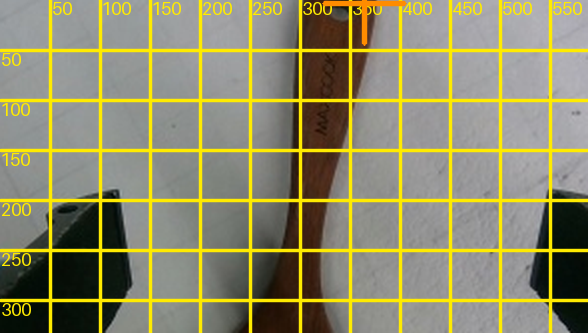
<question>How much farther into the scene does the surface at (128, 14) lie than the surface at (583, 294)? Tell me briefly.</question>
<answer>Close to 6.9 cm.</answer>
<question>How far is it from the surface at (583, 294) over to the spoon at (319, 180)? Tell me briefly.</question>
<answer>Straight line: 7.6 cm.</answer>
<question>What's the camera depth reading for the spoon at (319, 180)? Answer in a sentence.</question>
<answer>The camera is 13.7 cm from the spoon at (319, 180).</answer>
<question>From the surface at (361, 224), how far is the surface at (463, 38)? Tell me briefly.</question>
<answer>Roughly 7.1 cm.</answer>
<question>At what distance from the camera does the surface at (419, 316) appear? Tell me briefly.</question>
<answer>Maybe 14.5 cm.</answer>
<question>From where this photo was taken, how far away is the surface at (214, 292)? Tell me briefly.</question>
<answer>14.5 cm or so.</answer>
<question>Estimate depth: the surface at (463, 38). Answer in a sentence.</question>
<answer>It's about 15.0 cm away.</answer>
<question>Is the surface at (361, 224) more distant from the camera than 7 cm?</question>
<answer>Yep.</answer>
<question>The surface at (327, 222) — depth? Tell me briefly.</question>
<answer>Roughly 14.7 cm.</answer>
